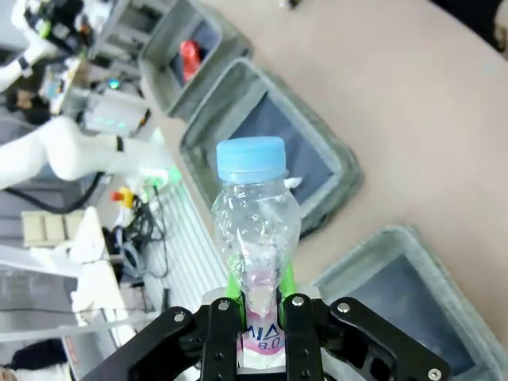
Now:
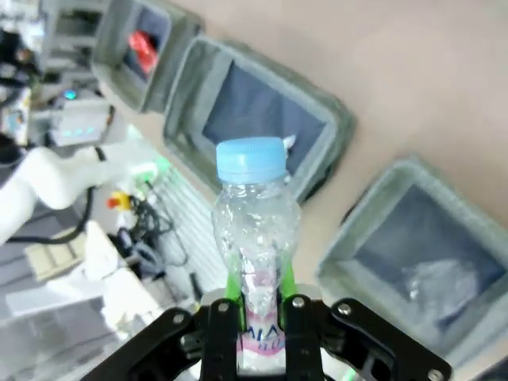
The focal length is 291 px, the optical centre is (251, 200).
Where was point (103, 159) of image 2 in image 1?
[121, 149]
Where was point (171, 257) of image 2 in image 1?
[152, 267]
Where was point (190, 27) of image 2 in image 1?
[239, 49]
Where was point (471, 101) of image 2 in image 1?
[481, 184]
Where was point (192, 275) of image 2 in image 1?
[166, 290]
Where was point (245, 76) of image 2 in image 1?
[273, 110]
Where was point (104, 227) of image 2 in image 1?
[102, 219]
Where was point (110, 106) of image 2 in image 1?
[147, 109]
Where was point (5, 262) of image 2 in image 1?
out of view
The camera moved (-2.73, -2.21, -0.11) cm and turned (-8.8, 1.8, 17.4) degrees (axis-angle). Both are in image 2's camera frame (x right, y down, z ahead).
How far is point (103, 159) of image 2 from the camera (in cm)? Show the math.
Same point in image 1: (121, 149)
Lens distortion: too large to triangulate
Depth ~ 74.5 cm
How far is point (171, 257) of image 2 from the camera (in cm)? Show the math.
Same point in image 1: (152, 267)
Lens distortion: too large to triangulate
Depth ~ 97.1 cm
